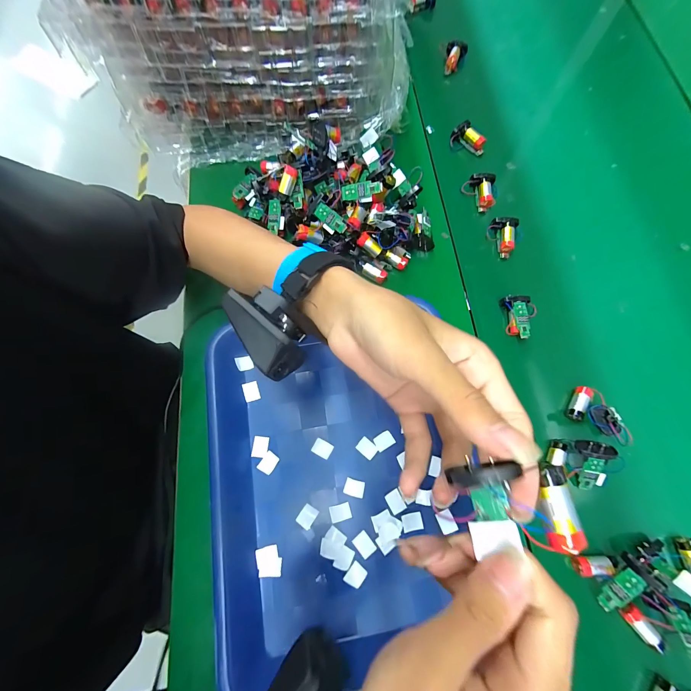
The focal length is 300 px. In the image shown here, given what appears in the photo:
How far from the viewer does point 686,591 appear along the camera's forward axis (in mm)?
267

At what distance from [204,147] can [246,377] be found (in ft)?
1.09

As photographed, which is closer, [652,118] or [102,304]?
[102,304]

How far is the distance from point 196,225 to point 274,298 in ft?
0.48

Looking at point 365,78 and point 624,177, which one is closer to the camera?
point 365,78

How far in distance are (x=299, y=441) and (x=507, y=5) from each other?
807 millimetres

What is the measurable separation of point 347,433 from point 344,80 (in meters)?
0.39

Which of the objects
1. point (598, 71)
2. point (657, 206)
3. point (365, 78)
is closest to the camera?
point (365, 78)

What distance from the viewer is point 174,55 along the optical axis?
303mm

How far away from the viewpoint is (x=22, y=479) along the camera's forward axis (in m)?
0.23

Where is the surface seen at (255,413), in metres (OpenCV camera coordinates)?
(-0.097, 0.073, 0.329)

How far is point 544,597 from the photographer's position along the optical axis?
0.410 ft

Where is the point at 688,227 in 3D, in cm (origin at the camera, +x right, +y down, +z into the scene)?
(45.6, -15.7, 40.6)

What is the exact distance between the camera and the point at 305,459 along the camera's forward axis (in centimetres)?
31.5

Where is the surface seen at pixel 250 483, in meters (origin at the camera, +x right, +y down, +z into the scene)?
(-0.095, 0.139, 0.306)

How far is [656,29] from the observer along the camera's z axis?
0.55 metres

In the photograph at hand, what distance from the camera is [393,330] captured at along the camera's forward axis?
0.16m

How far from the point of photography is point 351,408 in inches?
13.05

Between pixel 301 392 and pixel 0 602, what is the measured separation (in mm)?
260

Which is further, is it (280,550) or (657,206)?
(657,206)

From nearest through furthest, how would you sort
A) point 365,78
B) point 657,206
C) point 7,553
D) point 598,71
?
point 7,553, point 365,78, point 657,206, point 598,71

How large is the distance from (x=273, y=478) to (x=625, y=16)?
930 millimetres

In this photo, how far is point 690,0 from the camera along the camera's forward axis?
0.54 meters
